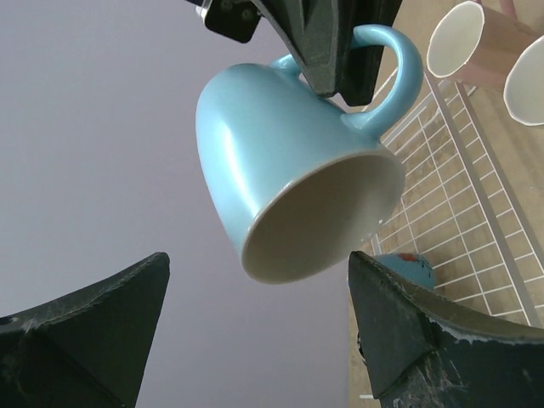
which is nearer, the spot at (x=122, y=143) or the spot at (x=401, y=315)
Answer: the spot at (x=401, y=315)
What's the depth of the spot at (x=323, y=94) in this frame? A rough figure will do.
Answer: around 138 mm
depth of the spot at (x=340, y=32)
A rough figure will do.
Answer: around 130 mm
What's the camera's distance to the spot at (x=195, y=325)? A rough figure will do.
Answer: around 664 mm
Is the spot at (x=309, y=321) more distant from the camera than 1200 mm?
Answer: no
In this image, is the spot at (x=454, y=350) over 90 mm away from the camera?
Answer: no
